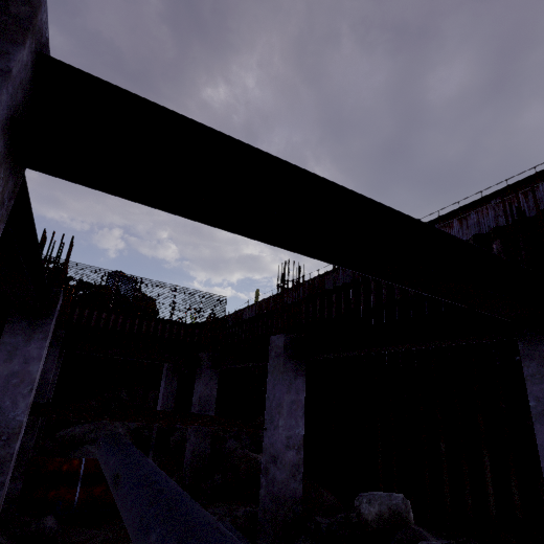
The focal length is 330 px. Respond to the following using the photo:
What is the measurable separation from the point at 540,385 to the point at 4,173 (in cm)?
442

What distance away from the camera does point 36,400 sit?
8.53 m

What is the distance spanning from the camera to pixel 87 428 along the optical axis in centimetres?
1510

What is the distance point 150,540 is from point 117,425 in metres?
15.3

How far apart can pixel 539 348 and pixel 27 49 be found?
444 cm

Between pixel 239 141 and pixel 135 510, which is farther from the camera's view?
pixel 135 510

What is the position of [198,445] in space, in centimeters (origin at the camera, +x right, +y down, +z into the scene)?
(-240, 554, 1041)

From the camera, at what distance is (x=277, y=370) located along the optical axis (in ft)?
23.7

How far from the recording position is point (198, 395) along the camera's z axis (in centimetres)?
1093

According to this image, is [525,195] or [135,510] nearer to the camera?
[135,510]

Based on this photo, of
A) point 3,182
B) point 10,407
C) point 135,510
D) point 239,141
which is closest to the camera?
point 3,182

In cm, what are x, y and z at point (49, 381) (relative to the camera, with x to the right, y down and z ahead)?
(-623, 306, 881)

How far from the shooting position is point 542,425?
3.26 metres

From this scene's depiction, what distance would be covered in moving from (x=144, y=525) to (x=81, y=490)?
332 inches

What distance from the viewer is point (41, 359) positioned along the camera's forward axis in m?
4.90

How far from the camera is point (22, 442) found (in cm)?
814

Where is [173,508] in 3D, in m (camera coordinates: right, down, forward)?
(-0.94, 2.22, 3.02)

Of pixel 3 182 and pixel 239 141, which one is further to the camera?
pixel 239 141

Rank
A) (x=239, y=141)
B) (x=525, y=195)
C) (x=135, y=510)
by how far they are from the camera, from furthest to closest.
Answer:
(x=525, y=195) → (x=135, y=510) → (x=239, y=141)

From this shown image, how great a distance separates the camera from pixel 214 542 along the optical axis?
2365 mm

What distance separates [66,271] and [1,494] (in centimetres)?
342

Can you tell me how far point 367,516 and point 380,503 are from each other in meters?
0.34

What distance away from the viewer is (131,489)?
394cm
